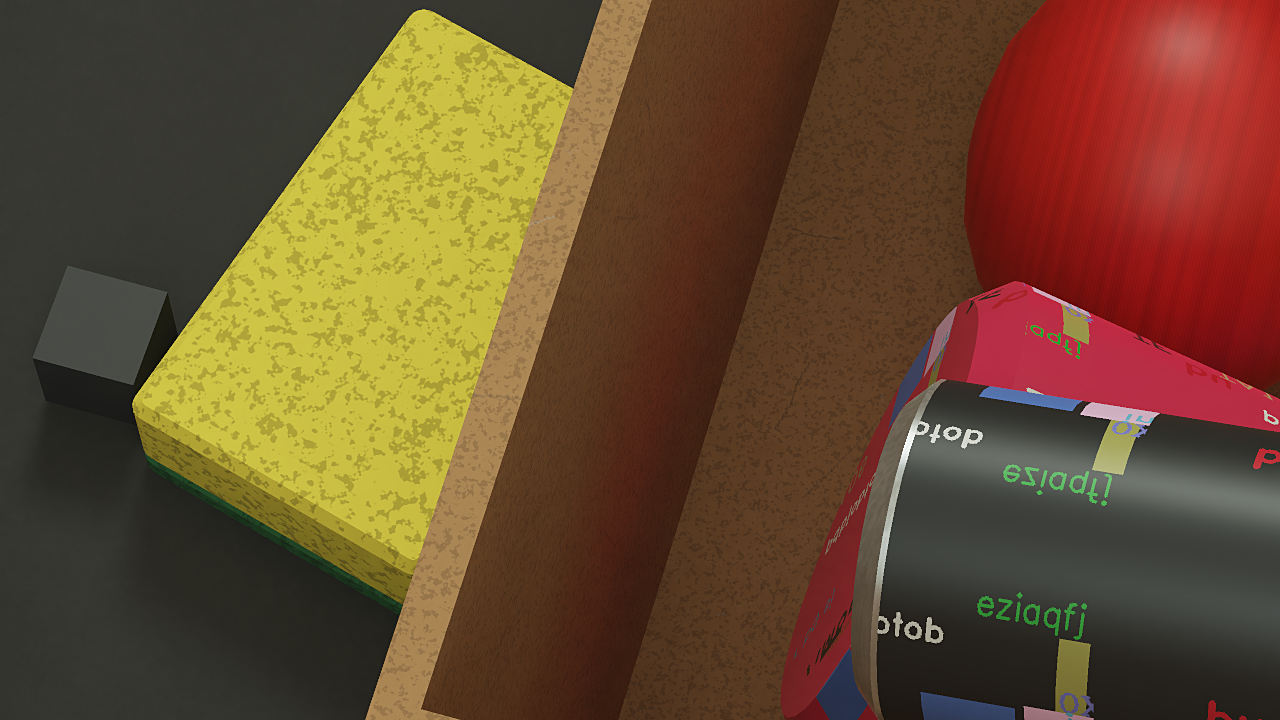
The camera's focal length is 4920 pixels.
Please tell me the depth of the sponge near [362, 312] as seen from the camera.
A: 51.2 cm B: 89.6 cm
B
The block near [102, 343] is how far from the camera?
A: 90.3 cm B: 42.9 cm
A
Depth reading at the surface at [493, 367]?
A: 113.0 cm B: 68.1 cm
B
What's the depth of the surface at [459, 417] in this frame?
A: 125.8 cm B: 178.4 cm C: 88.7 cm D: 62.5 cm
C
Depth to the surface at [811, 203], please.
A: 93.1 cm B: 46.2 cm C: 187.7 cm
A
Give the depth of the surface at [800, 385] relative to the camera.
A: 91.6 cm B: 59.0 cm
A
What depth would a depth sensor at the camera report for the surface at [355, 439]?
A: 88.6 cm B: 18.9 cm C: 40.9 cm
A
